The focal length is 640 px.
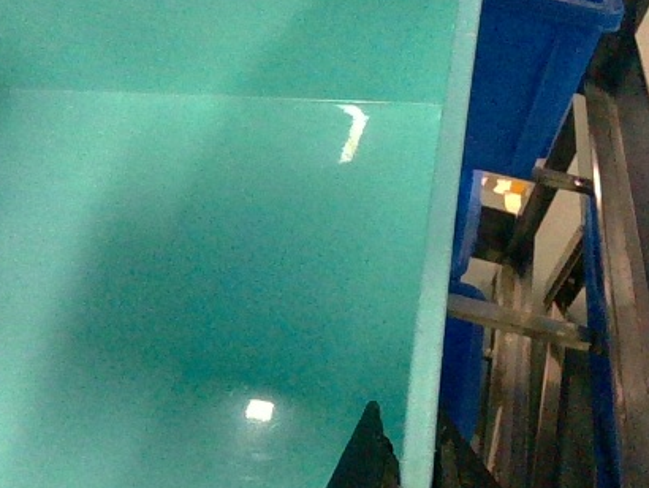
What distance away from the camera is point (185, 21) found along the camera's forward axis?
20.7 cm

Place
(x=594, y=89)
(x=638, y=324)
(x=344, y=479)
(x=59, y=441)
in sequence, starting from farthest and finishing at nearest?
(x=594, y=89) → (x=638, y=324) → (x=59, y=441) → (x=344, y=479)

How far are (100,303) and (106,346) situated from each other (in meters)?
0.015

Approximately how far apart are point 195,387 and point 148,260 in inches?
1.84

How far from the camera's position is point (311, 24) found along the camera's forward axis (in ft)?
0.648

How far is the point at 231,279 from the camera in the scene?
20.2cm

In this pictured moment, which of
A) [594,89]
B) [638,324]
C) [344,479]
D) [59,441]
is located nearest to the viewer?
[344,479]

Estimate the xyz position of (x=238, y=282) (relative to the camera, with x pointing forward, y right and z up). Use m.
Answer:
(0.201, -0.027, -0.012)

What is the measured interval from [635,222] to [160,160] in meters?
0.474

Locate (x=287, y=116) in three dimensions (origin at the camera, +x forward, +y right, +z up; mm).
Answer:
(224, -13, 44)

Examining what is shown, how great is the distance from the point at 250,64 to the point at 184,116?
3.2cm

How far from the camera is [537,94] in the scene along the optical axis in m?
0.575

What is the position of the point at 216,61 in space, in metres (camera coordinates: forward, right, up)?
(0.219, -0.037, 0.062)

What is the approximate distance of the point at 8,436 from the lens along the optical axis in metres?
0.191

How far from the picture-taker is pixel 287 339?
191mm

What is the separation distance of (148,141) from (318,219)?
0.231ft

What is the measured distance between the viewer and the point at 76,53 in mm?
229

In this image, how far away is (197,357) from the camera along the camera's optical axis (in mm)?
193

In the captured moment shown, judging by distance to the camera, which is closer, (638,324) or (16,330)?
(16,330)

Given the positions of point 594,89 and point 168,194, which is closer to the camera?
point 168,194

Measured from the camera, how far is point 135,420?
187 millimetres

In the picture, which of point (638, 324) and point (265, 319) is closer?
point (265, 319)

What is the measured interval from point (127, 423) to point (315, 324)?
2.47 inches
